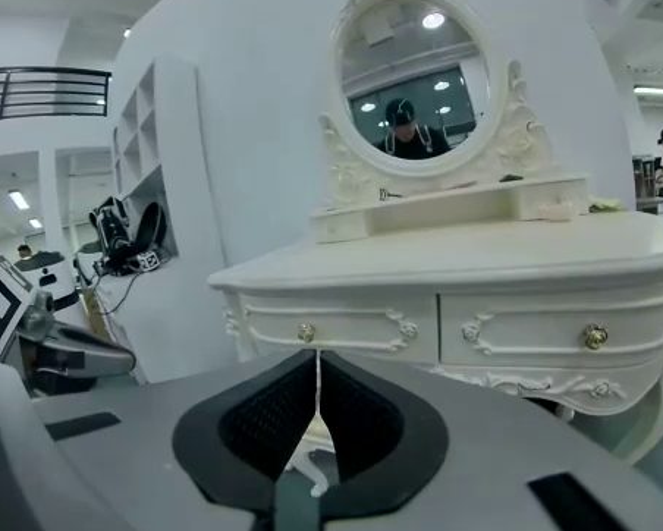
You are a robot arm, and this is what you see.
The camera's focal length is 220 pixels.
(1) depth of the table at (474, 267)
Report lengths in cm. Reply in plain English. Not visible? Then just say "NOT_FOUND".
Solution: The table at (474, 267) lies at roughly 24.8 centimetres from the camera.
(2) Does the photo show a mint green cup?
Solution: Nope
